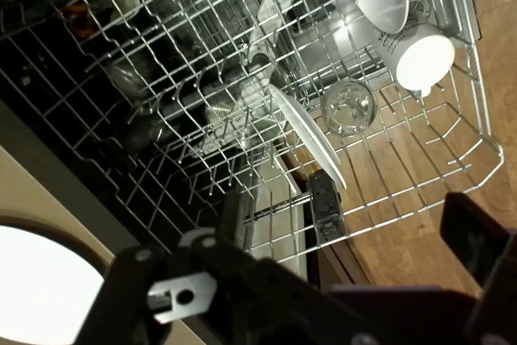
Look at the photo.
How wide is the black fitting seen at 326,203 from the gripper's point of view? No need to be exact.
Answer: Something like 5 cm.
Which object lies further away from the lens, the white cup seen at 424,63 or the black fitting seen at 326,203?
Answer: Looks like the black fitting.
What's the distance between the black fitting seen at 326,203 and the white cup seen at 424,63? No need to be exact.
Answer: Straight line: 27 cm.
